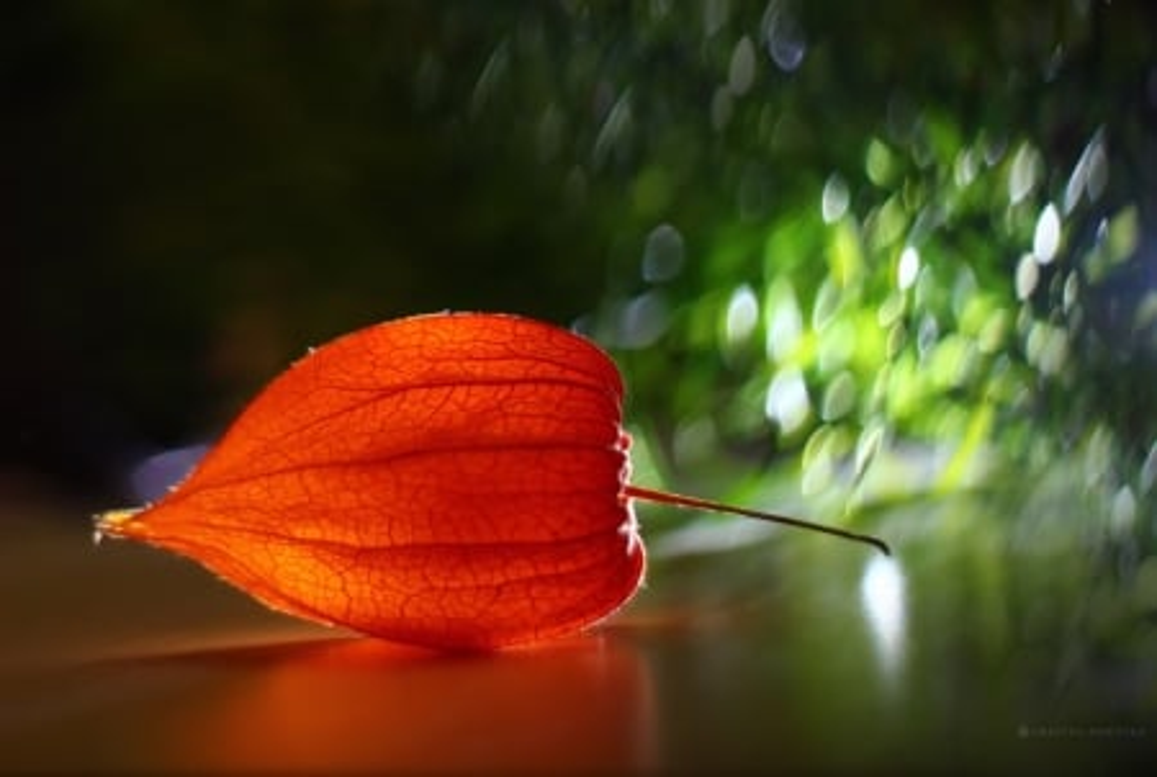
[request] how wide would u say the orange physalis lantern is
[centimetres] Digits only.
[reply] 3.2
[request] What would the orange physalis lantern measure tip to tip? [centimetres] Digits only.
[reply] 7.6
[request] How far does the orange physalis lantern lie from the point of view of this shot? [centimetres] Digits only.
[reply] 23.1
